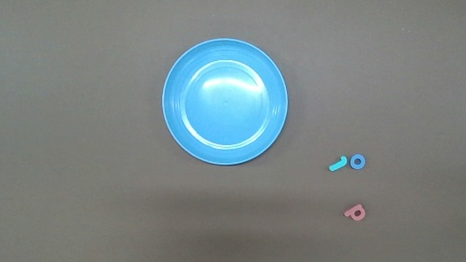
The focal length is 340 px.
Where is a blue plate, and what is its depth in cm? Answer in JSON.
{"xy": [226, 96], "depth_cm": 55.6}
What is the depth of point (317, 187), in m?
0.57
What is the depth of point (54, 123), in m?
0.56
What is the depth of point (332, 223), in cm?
58.1
